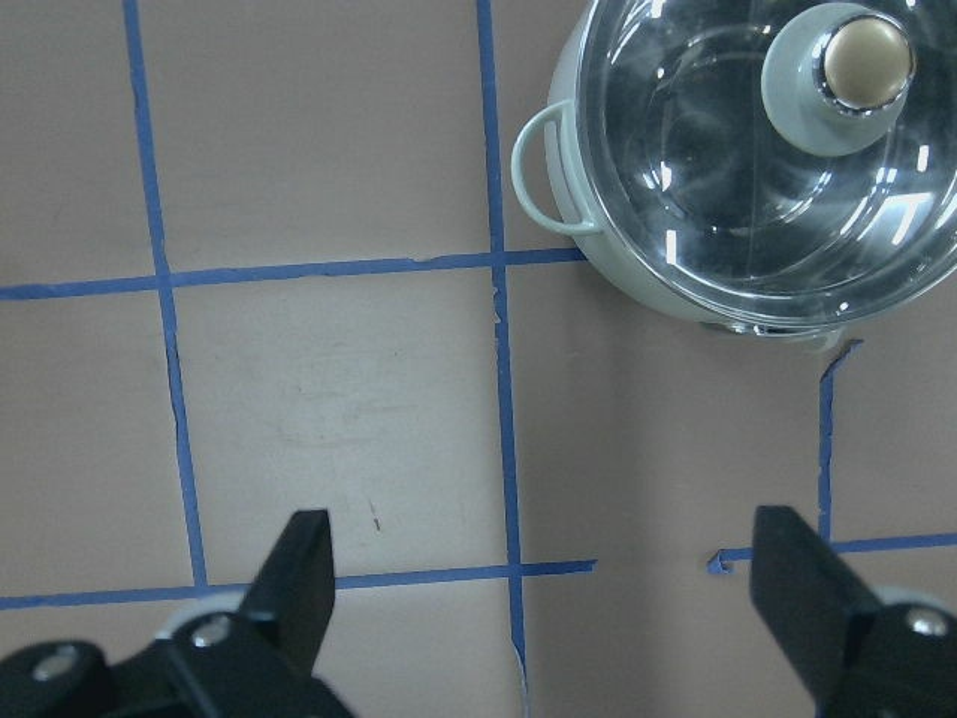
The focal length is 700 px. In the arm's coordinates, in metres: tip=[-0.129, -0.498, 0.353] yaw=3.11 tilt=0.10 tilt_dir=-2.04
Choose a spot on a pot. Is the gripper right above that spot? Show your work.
Pot: at (752, 156)
Spot straight below the gripper: (498, 352)
Gap right in the picture ≈ 0.158 m
Gap up in the picture ≈ 0.128 m
Picture right, in the arm's axes = (cos(yaw), sin(yaw)) = (cos(3.11), sin(3.11)) = (-1.000, 0.032)
Picture up, in the arm's axes = (-sin(yaw), cos(yaw)) = (-0.032, -1.000)
Move = gap right × picture right + gap up × picture up = 0.158 × (-1.000, 0.032) + 0.128 × (-0.032, -1.000) = (-0.162, -0.123) m
Target = tip + move = (-0.129, -0.498) + (-0.162, -0.123) = (-0.291, -0.621) m
Length of the move = √((-0.162)² + (-0.123)²) = 0.203 m
Lined up (within 0.02 m)? 0.203 ≥ 0.02, so no
